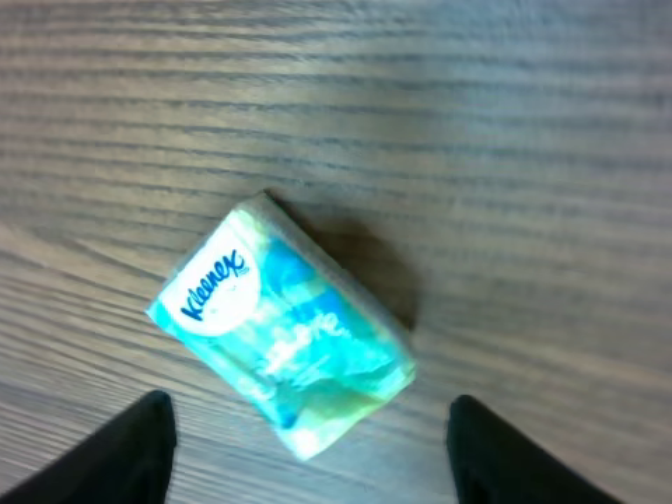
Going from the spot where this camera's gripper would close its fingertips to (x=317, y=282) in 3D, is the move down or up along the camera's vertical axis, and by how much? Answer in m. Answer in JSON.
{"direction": "up", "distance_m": 0.026}

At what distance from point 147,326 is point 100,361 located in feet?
0.09

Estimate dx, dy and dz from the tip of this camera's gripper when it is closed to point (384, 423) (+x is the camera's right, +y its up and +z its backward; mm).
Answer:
(23, -30, -77)

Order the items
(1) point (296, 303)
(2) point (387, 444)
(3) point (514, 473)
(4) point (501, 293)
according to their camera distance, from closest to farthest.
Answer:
1. (3) point (514, 473)
2. (1) point (296, 303)
3. (4) point (501, 293)
4. (2) point (387, 444)

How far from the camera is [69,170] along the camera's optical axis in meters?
0.16

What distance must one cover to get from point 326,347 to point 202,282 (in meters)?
0.04

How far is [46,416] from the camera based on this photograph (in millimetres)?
191

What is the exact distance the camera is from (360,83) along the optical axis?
14.2cm

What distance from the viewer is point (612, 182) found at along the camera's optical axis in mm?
141

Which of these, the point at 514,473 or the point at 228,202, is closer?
the point at 514,473

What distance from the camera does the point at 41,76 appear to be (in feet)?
0.50

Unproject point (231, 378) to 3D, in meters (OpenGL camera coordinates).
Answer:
(-0.033, -0.040, -0.142)

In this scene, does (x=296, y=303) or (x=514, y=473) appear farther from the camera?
(x=296, y=303)

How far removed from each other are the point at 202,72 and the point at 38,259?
99mm

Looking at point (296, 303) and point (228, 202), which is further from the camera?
point (228, 202)

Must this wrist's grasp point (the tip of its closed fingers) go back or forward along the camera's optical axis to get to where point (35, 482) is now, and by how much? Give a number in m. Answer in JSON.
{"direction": "back", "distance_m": 0.038}

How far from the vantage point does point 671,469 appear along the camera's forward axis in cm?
16.3

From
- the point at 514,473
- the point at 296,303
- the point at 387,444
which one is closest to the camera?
the point at 514,473

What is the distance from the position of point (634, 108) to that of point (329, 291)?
4.09 inches

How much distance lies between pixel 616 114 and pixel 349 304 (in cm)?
9.6

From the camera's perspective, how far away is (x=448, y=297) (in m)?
0.16

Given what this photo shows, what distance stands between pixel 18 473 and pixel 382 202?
0.21 m

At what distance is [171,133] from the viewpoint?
0.15 m

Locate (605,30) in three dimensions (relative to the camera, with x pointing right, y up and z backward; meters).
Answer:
(0.076, 0.063, -0.131)

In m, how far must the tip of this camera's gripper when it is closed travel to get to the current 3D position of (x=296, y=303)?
0.04

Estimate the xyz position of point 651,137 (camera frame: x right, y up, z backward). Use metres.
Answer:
(0.093, 0.034, -0.137)

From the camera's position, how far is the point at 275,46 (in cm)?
14.2
